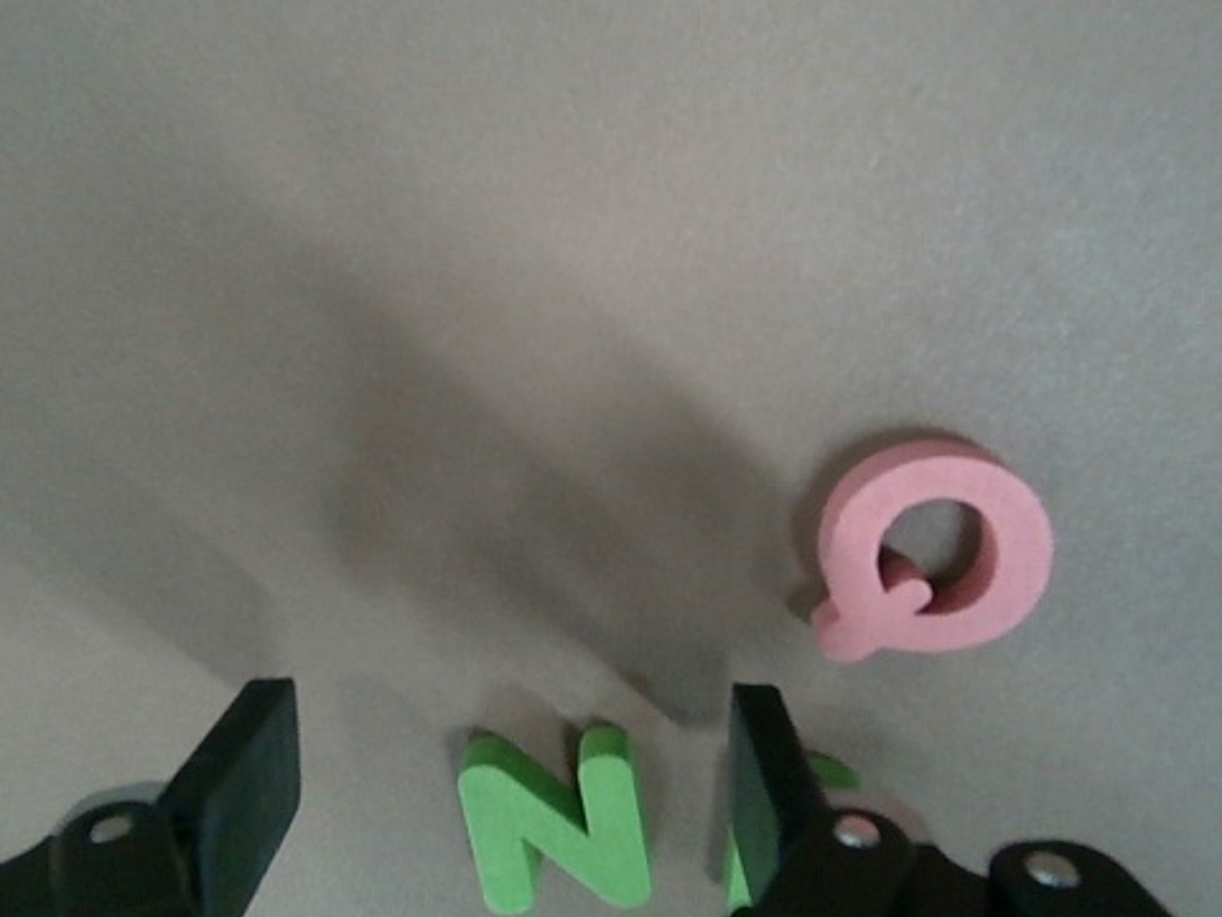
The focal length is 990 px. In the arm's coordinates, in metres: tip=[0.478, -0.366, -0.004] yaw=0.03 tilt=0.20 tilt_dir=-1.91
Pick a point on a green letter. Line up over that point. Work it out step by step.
Green letter: pixel (523, 813)
Spot straight below the gripper: (511, 758)
Error right in the image: about 0.002 m
Error up in the image: about -0.009 m
Image right, in the arm's axes = (cos(yaw), sin(yaw)) = (cos(0.03), sin(0.03)) = (1.000, 0.030)
Image up, in the arm's axes = (-sin(yaw), cos(yaw)) = (-0.030, 1.000)
Move = error right * image right + error up * image up = 0.002 * (1.000, 0.030) + (-0.009) * (-0.030, 1.000) = (0.002, -0.009) m
Target = tip + move = (0.478, -0.366) + (0.002, -0.009) = (0.480, -0.375) m
Distance to move = sqrt(0.002^2 + (-0.009)^2) = 0.009 m
Lined up to begin with (within 0.02 m)? 0.009 < 0.02, so yes
